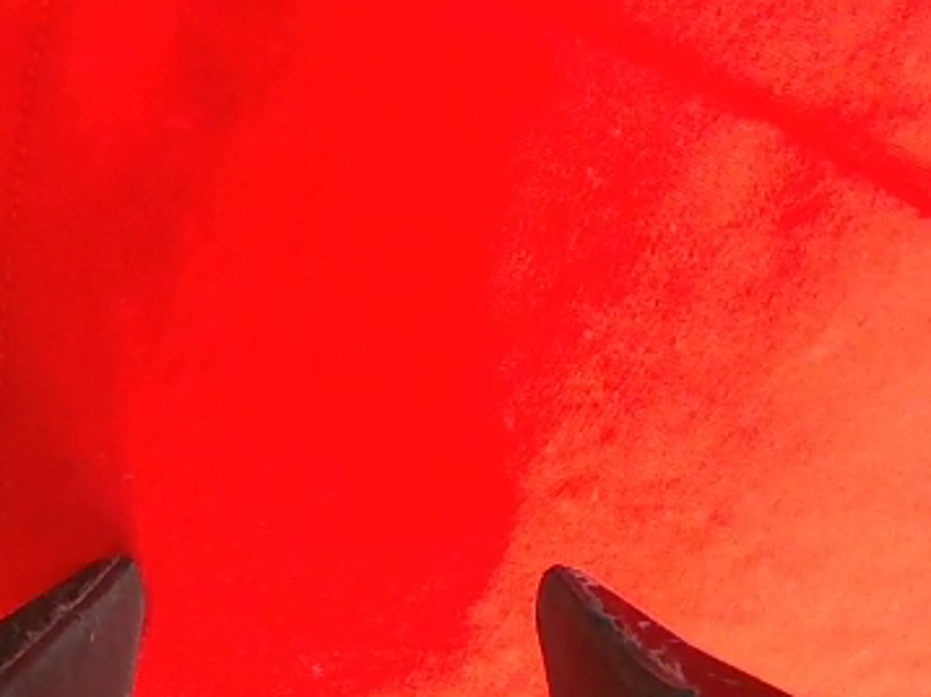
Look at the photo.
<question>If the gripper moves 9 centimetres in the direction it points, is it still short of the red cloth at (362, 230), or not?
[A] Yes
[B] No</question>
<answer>B</answer>
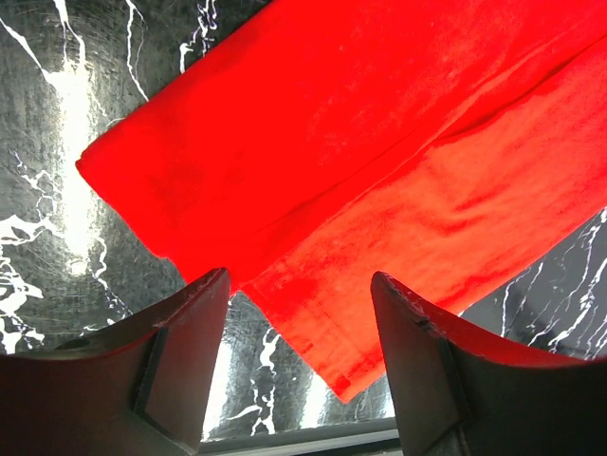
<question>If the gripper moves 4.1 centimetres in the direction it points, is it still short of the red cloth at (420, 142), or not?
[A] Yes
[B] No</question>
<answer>A</answer>
